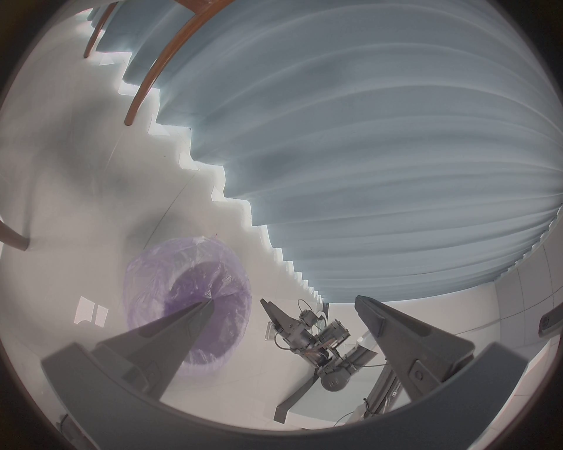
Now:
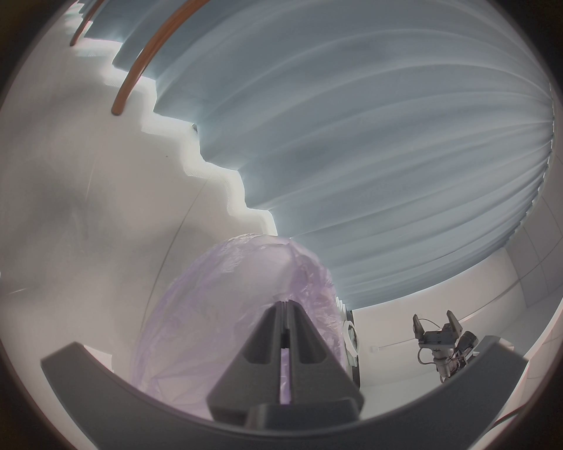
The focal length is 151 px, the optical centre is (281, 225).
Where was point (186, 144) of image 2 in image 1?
[182, 144]
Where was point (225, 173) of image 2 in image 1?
[212, 168]
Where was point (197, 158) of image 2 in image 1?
[188, 157]
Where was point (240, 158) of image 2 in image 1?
[221, 159]
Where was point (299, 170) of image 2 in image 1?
[267, 173]
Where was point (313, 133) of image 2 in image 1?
[279, 144]
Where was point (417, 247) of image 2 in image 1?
[388, 258]
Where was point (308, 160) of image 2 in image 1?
[275, 166]
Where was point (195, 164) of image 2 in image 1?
[188, 160]
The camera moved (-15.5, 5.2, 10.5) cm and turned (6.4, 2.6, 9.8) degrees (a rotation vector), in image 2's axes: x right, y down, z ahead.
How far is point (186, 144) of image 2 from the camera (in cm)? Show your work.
Same point in image 1: (182, 144)
Lens distortion: too large to triangulate
Depth by eye ≈ 36.5 cm
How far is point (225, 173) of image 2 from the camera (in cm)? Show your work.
Same point in image 1: (212, 168)
Lens distortion: too large to triangulate
Depth by eye ≈ 47.8 cm
